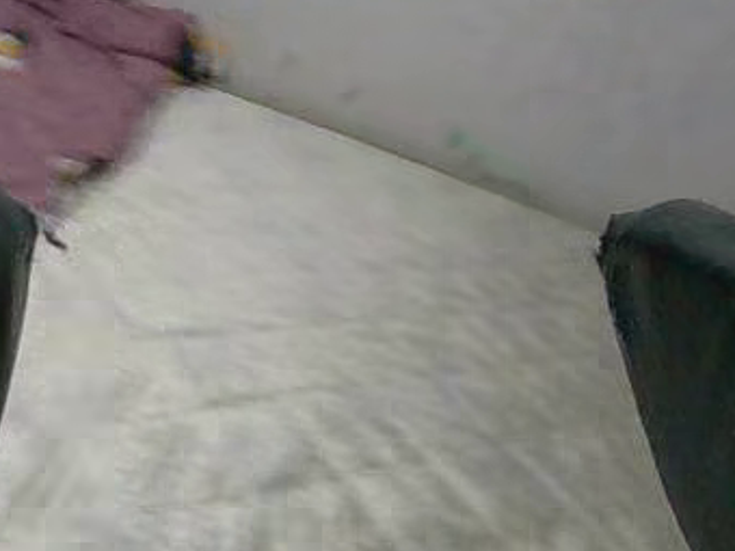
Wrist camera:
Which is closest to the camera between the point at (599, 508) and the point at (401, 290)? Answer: point at (599, 508)
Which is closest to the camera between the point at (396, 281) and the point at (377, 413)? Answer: point at (377, 413)
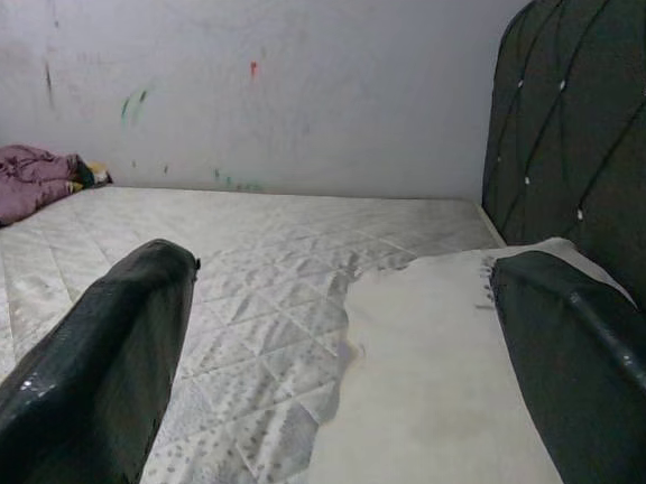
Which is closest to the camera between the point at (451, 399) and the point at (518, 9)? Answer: point at (451, 399)
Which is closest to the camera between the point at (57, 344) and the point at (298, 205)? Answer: point at (57, 344)
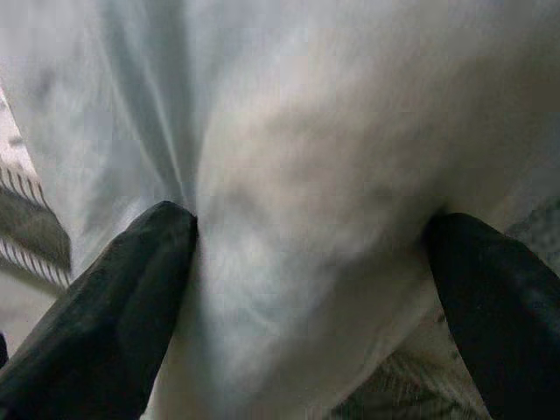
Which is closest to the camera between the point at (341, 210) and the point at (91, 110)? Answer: point at (341, 210)
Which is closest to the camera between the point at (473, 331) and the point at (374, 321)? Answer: point at (473, 331)
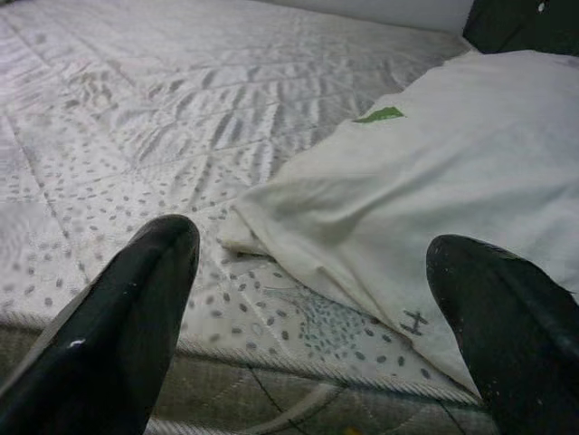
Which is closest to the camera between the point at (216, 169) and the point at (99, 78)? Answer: point at (216, 169)
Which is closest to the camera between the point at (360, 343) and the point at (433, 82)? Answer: point at (360, 343)
